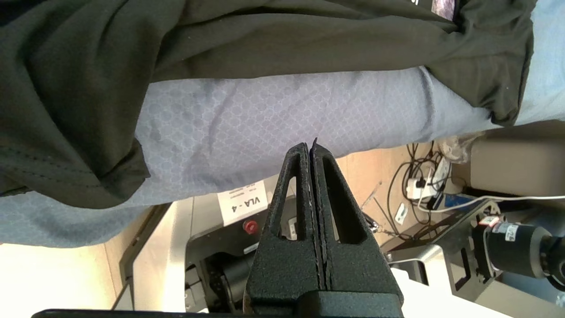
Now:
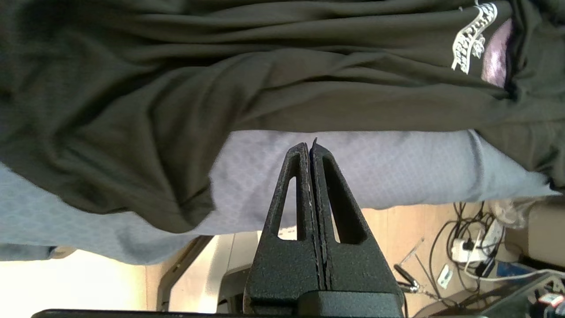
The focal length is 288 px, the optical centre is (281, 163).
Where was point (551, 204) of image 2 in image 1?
[489, 138]
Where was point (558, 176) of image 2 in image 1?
[499, 109]
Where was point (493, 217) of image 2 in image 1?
[441, 155]
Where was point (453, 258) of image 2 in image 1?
[408, 196]
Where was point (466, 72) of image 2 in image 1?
[416, 3]
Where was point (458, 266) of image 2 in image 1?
[412, 203]
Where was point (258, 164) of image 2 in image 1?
[195, 119]
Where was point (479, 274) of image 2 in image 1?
[430, 208]
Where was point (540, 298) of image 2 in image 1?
[480, 221]
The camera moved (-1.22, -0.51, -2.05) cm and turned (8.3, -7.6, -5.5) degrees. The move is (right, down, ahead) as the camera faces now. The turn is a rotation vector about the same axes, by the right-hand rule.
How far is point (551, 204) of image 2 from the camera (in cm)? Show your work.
Match in image 1: (489, 138)
Lens distortion: small
Corrected for the turn = (489, 138) rotated by (-8.3, 7.6, 5.5) degrees = (554, 204)
Shift in x = 554 - 551 = 3 px, too small to triangulate
Depth ≈ 119.4 cm
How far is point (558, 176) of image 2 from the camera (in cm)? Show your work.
Match in image 1: (499, 109)
Lens distortion: small
Corrected for the turn = (499, 109) rotated by (-8.3, 7.6, 5.5) degrees = (566, 173)
Shift in x = 566 - 558 = 8 px, too small to triangulate
Depth ≈ 34.7 cm
